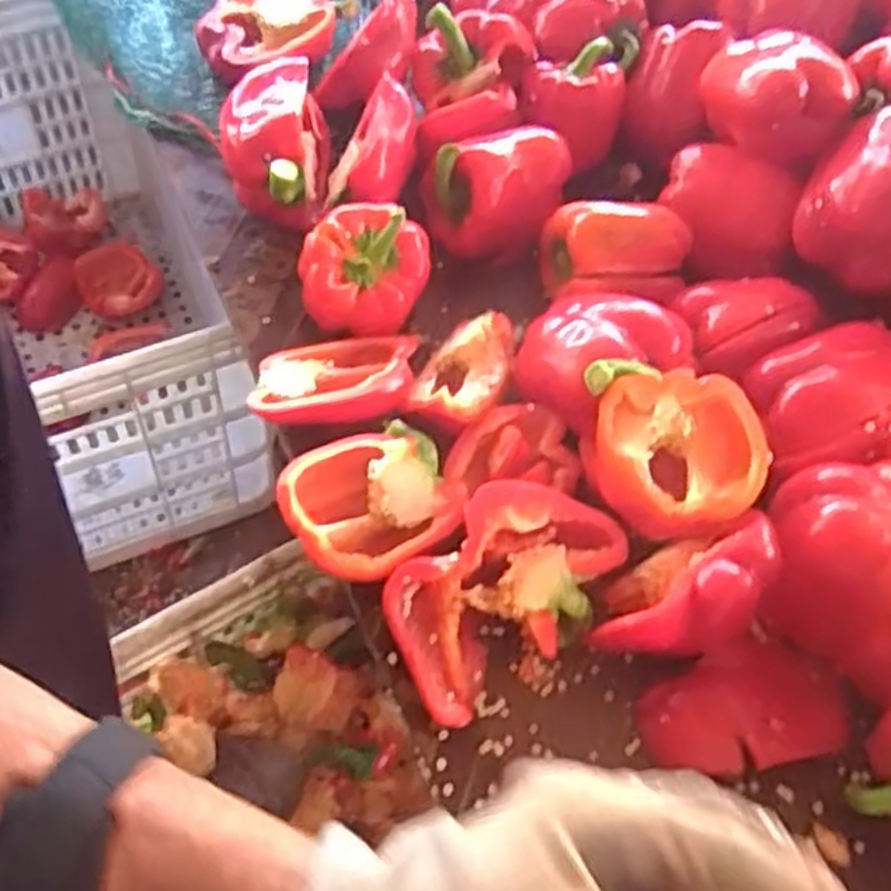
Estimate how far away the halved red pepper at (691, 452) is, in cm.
48.5
